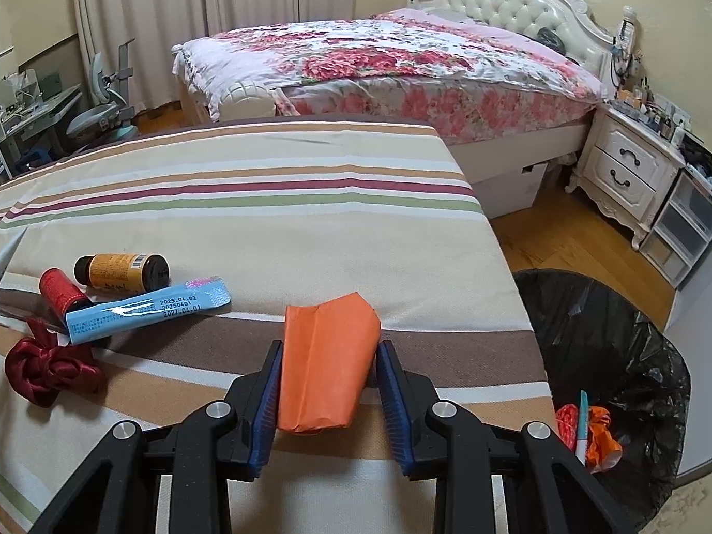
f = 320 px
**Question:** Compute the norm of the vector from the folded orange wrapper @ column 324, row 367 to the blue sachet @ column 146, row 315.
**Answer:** 4 inches.

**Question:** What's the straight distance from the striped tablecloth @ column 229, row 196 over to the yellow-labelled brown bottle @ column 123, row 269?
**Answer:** 4 inches.

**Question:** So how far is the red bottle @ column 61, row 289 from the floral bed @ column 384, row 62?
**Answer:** 27 inches.

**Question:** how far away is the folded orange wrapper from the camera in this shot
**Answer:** 4 inches.

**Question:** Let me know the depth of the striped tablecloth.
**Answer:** 9 inches.

